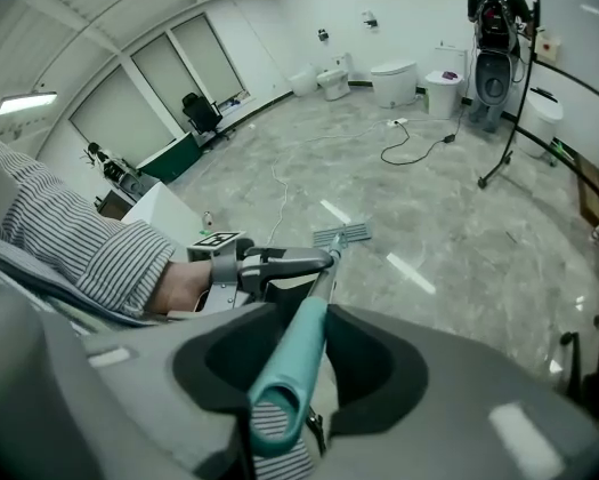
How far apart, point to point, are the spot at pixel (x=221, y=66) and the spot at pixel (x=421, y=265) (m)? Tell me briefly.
roughly 4.72 m
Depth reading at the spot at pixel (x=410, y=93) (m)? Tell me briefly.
1.49 m or so.
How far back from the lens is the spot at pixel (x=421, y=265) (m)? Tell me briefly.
Roughly 0.78 m from the viewpoint.
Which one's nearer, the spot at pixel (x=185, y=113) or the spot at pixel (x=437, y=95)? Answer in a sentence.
The spot at pixel (x=437, y=95) sits closer.
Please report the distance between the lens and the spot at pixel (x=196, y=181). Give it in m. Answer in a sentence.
It's 2.32 m away.
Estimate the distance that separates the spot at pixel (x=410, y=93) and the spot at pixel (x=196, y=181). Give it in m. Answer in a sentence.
They're about 3.28 m apart.
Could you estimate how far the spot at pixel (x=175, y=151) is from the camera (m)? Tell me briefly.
Close to 2.54 m.
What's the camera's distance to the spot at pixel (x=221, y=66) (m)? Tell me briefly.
2.41 m from the camera.
